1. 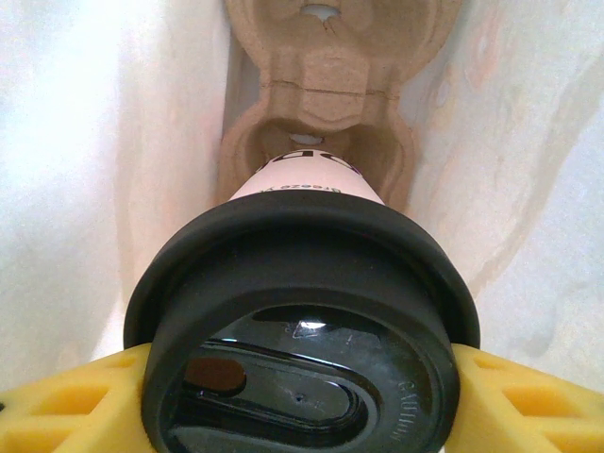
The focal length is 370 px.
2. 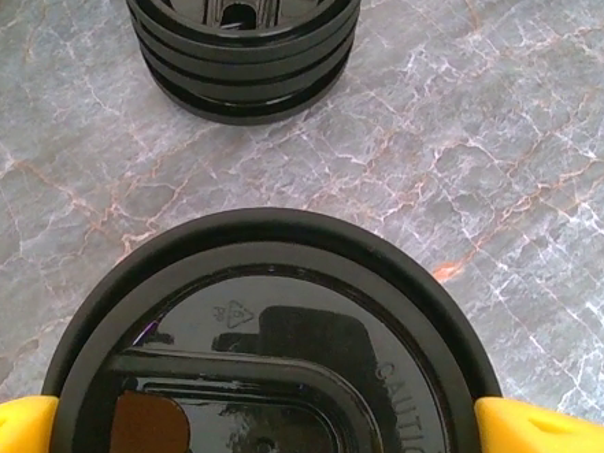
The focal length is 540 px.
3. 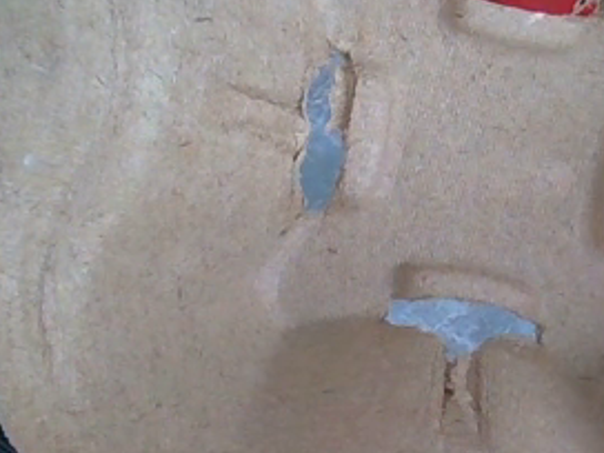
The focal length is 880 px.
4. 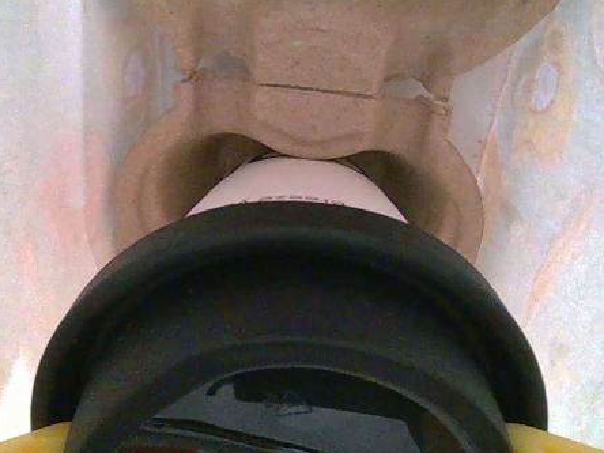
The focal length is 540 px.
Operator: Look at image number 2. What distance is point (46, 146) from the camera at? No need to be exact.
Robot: Close to 231 mm.
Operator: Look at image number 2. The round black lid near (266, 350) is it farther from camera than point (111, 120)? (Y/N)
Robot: N
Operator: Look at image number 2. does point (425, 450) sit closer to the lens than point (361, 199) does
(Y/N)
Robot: Y
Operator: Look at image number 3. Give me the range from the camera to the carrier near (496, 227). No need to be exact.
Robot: The camera is 116 mm from the carrier near (496, 227).
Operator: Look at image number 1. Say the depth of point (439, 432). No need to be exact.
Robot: The camera is 82 mm from point (439, 432).
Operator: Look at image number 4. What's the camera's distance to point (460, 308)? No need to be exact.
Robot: About 85 mm.
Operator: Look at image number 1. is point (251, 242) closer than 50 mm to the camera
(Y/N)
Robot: N
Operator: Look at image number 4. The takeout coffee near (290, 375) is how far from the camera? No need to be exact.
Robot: 72 mm from the camera.
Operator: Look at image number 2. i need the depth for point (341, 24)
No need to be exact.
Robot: Roughly 186 mm.
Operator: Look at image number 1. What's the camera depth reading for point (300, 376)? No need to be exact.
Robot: Roughly 81 mm from the viewpoint.
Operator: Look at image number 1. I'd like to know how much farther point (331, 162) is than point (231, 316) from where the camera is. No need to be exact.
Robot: My estimate is 69 mm.
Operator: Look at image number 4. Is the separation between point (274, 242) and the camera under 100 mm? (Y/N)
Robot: Y
